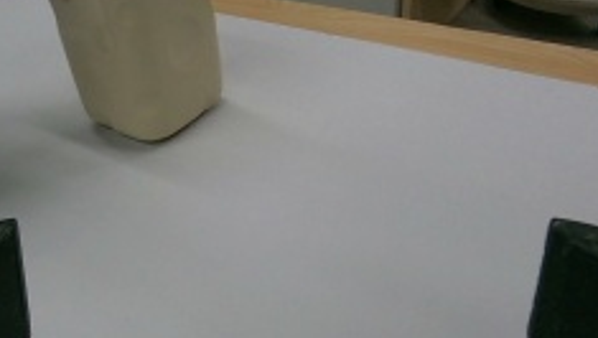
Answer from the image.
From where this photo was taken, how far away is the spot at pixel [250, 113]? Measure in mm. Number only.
382
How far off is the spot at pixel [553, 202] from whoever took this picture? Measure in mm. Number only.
299
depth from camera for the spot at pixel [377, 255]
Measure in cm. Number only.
27.2
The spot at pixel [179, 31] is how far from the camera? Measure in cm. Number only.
32.7
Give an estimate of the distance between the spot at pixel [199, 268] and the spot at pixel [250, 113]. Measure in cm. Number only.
14.4
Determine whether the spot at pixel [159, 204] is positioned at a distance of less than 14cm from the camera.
no
